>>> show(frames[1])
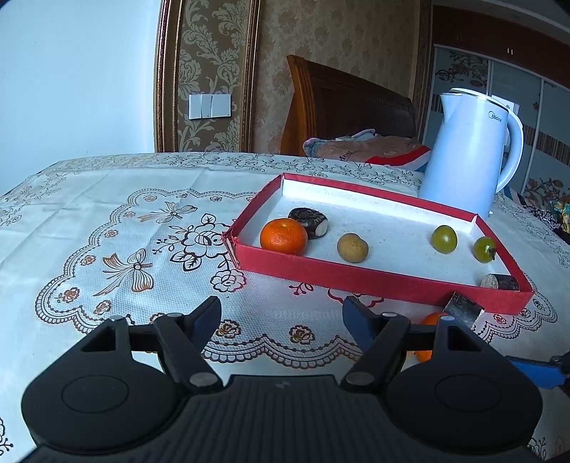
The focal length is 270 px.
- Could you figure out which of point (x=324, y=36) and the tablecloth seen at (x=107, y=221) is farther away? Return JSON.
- {"answer": "point (x=324, y=36)"}
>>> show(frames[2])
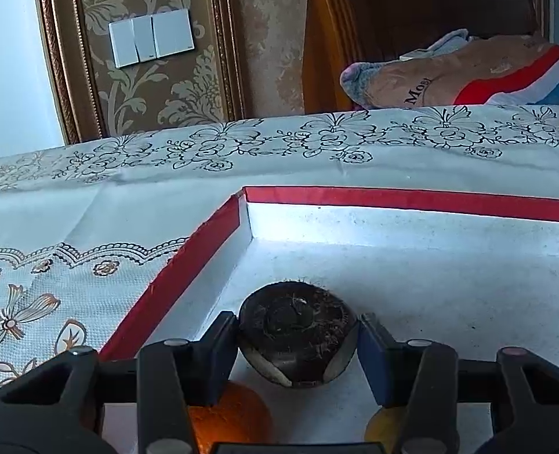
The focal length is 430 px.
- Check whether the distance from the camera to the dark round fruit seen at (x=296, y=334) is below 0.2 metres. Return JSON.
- {"answer": true}
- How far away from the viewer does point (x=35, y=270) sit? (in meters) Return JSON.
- {"answer_m": 0.262}
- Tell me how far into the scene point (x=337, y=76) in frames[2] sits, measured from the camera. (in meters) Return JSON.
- {"answer_m": 1.029}
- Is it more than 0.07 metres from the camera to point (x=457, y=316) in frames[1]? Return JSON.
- {"answer": true}
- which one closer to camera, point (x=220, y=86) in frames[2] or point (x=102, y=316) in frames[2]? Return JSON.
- {"answer": "point (x=102, y=316) in frames[2]"}
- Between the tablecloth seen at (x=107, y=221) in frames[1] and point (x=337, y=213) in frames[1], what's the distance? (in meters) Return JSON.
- {"answer_m": 0.306}
